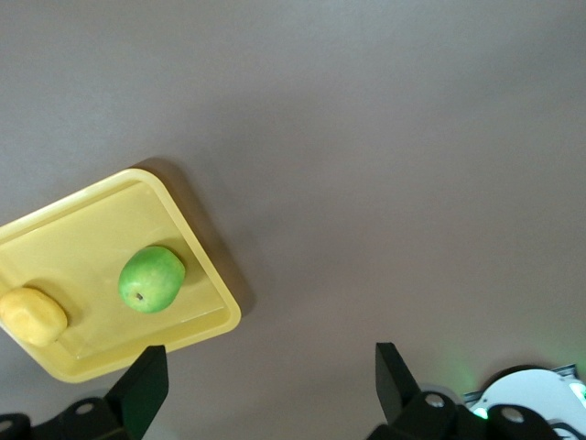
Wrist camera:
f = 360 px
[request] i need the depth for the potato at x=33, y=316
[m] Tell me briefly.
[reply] Estimated at 0.479 m.
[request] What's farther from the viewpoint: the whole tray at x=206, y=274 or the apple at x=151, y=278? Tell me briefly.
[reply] Probably the whole tray.
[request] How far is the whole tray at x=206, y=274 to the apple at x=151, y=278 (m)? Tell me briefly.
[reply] 0.088 m
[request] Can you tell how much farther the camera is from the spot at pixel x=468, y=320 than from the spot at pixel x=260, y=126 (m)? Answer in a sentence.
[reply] It's 0.128 m deeper.
